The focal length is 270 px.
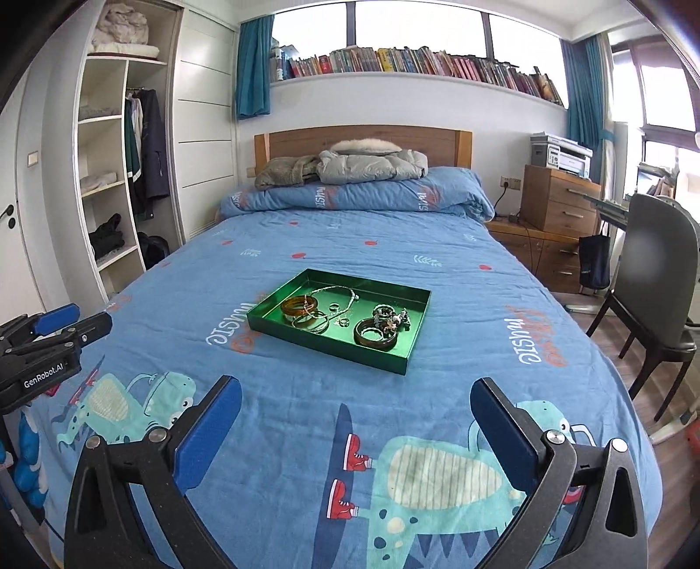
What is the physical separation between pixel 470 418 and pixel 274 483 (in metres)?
0.26

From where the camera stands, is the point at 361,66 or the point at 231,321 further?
the point at 361,66

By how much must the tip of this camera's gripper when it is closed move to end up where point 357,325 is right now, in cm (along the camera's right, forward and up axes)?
(0.1, 34.5, -1.1)

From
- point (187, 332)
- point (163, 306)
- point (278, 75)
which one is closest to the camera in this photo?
point (187, 332)

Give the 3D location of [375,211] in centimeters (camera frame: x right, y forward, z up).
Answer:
(9.8, 137.4, 46.2)

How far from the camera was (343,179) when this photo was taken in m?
1.33

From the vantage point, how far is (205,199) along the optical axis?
157.3 centimetres

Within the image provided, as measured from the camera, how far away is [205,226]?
1.62 meters

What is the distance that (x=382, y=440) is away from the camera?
293mm

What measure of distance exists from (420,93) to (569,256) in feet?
5.05

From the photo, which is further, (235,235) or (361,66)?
(361,66)

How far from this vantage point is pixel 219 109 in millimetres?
1452

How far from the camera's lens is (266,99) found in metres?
1.50

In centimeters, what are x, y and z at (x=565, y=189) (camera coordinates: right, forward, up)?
(134.1, 124.3, 70.4)

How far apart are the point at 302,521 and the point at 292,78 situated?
2.33 metres

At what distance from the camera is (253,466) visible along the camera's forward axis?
25.9 centimetres

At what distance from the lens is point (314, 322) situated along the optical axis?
1.646 ft

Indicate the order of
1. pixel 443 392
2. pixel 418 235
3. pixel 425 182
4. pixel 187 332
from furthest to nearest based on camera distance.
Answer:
pixel 425 182, pixel 418 235, pixel 187 332, pixel 443 392

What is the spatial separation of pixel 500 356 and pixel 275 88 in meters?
2.20

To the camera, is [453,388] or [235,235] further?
[235,235]

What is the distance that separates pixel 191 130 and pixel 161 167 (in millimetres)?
350

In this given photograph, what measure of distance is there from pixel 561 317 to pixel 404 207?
1.02m

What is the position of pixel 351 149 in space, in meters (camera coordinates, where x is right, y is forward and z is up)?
(-0.032, 1.397, 0.865)

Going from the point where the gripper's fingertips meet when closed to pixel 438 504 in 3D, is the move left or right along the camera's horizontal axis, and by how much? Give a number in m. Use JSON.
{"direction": "right", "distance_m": 0.087}

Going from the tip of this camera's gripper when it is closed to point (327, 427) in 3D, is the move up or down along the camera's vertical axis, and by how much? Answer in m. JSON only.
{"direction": "down", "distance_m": 0.124}

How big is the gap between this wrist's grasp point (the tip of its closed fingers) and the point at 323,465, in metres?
0.21

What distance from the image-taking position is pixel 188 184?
136.7cm
